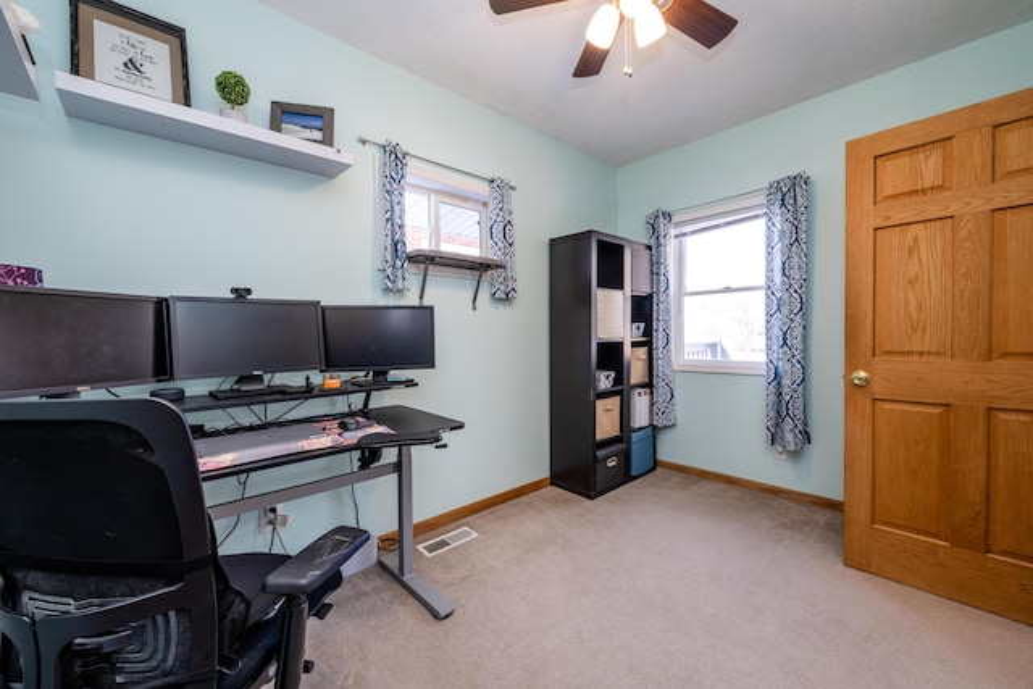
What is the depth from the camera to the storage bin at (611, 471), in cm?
317.4
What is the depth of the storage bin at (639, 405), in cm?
348.0
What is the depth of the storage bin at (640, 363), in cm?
353.1
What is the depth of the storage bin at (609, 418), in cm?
318.8
